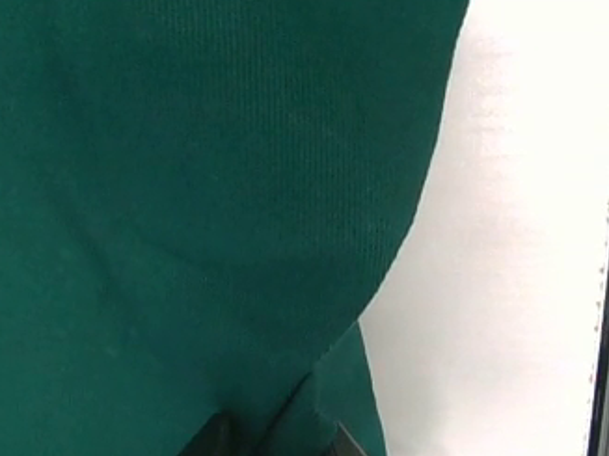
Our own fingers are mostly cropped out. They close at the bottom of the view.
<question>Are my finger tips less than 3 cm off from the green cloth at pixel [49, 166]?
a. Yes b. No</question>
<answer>b</answer>
